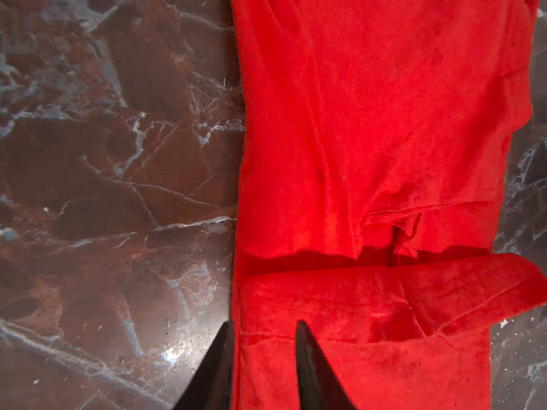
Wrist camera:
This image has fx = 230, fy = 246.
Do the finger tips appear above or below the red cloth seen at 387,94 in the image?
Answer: below
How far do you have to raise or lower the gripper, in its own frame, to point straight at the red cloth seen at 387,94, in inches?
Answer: up: 3 in
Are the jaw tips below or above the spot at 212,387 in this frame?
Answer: above
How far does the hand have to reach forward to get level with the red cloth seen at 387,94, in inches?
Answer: 4 in
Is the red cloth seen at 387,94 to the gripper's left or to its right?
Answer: right
